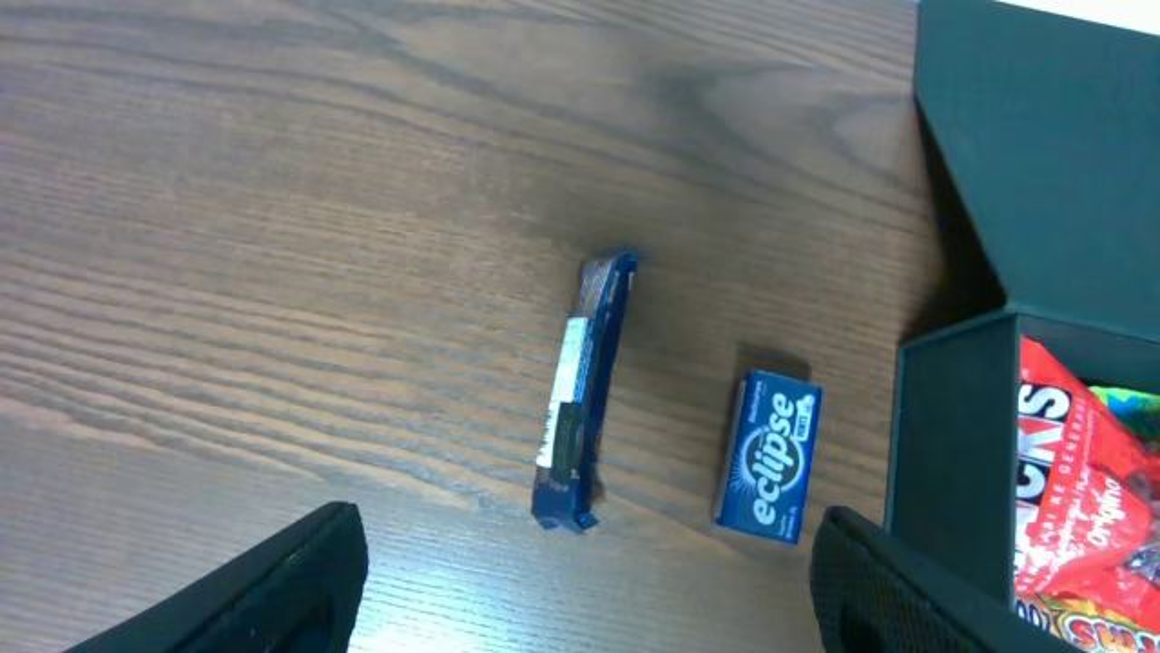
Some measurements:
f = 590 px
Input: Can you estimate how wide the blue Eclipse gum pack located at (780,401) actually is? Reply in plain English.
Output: roughly 4.0 cm
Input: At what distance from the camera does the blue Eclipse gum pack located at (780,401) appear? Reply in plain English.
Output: 28.6 cm.
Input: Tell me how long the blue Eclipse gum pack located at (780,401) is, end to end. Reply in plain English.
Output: Roughly 7.6 cm.
